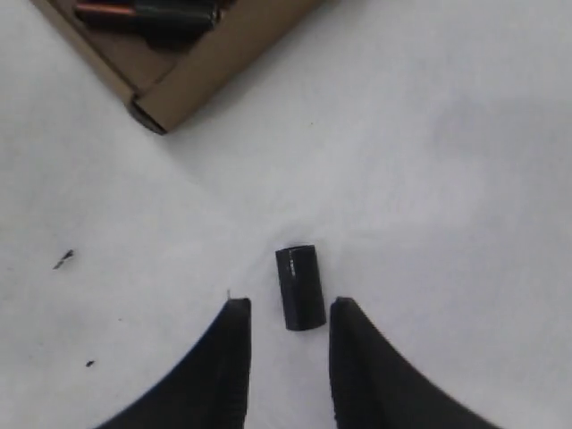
(1) How far back from the lens is point <167, 132> in millimetres? Tell me briefly.
Solution: Approximately 229 millimetres.
(2) Can you tell how far point <23, 396> is from the camera in millimetres? Tell me briefly.
Solution: About 208 millimetres.
(3) Does point <148, 196> fall at a range of less than 300 millimetres from the camera? Return a boolean.
Solution: true
(4) Check if point <239, 367> is closer to camera than point <290, 206>. Return a boolean.
Solution: true
